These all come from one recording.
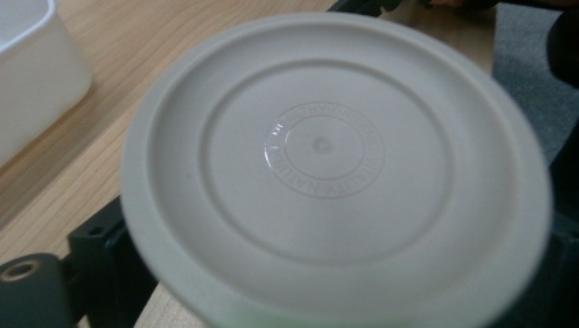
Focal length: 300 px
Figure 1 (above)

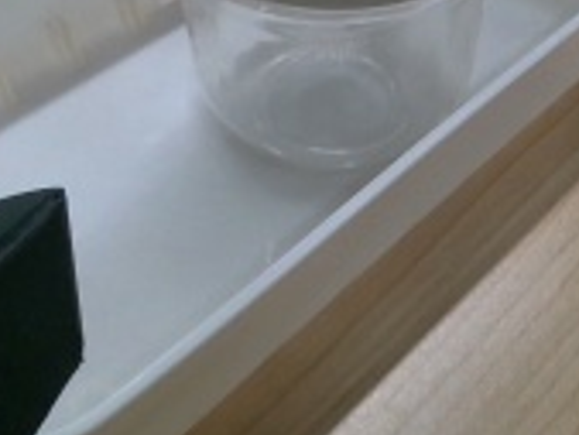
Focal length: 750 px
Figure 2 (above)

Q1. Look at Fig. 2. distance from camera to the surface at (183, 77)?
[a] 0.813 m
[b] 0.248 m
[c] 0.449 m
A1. [b]

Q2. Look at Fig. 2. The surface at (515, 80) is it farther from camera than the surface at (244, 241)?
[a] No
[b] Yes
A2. [a]

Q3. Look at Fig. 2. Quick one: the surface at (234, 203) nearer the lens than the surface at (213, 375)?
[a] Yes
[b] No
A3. [b]

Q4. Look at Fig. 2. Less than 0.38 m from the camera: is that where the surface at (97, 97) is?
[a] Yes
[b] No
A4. [a]

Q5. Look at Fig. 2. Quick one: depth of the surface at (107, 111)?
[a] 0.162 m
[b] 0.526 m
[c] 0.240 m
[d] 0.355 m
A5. [c]

